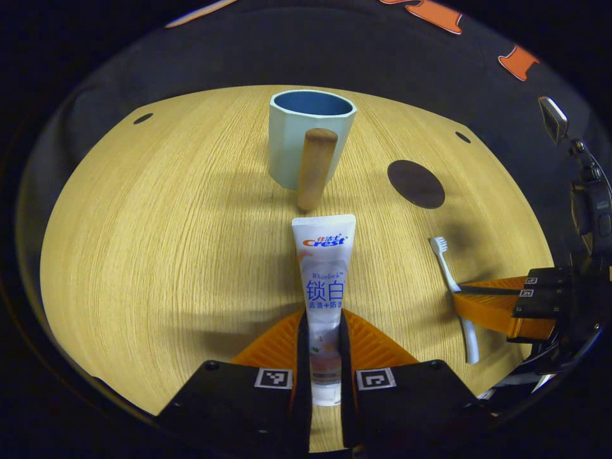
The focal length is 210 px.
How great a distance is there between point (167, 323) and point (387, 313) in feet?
0.57

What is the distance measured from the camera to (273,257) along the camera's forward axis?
15.5 cm

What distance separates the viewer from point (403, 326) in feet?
0.44

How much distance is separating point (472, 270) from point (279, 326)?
0.21 meters

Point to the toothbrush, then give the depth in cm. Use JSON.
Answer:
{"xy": [452, 284], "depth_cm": 15.1}

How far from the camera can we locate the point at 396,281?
0.502 feet

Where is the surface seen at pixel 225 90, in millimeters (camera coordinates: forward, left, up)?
(349, 203, 376)

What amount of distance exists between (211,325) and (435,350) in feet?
0.61

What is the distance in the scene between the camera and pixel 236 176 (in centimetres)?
19.5

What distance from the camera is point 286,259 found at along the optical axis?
0.16 metres

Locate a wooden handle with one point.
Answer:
(315, 169)

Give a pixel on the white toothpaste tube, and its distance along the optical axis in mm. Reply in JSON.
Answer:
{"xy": [324, 273], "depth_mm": 120}

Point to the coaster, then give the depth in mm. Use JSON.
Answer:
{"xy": [416, 183], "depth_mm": 218}

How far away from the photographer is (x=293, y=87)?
373mm

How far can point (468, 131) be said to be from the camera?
40.0cm

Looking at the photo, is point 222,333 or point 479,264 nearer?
point 222,333

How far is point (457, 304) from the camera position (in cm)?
13.8

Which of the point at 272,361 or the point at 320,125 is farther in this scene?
the point at 320,125

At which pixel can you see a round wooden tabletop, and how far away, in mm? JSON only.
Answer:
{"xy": [171, 255], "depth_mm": 145}

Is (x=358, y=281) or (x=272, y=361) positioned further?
(x=358, y=281)

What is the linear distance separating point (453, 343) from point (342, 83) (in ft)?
2.02

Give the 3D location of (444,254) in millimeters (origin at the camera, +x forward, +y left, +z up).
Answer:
(173, -140, -28)
